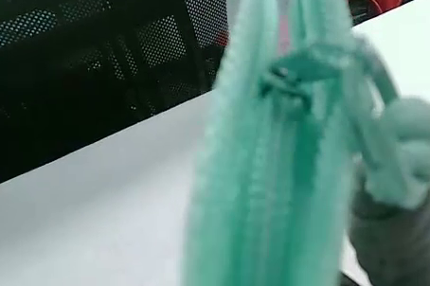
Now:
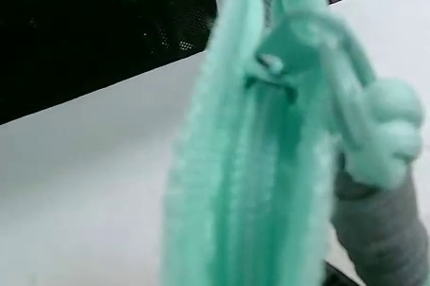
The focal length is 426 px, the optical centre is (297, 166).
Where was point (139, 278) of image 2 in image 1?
out of view
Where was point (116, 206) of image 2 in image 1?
[107, 253]
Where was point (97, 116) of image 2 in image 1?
[87, 176]
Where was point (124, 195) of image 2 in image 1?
[114, 242]
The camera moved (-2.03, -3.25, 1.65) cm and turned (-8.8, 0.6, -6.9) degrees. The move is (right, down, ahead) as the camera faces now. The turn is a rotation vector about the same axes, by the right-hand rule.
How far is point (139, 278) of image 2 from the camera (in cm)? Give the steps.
Match in image 1: out of view, so can't triangulate
Depth ≈ 28.3 cm
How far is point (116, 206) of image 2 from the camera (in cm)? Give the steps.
Match in image 1: (107, 253)
Lens distortion: small
With the camera's turn undone = (107, 253) rotated by (8.8, -0.6, 6.9) degrees = (99, 164)
Shift in y = 164 − 206 = -42 px
Pixels from centre = 164 − 166 = -2 px
Depth = (focal length × move down − pixels from centre × move ahead) / shift = (426 × (-3.25) − (-2) × 1.65) / (-42) = (-1384.5 − (-3.3)) / (-42) = -1381.2 / (-42) = 32.9 cm
